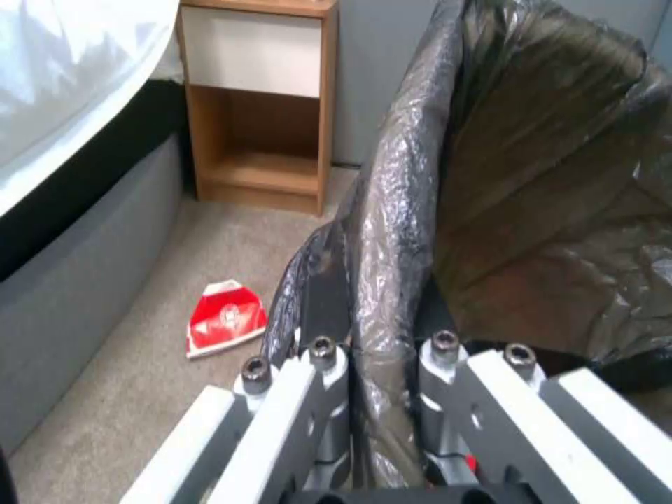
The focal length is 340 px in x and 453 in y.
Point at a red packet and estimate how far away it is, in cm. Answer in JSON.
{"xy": [229, 316], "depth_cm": 69.4}
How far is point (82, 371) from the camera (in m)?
0.581
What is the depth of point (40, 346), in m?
0.489
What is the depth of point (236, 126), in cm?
126.9
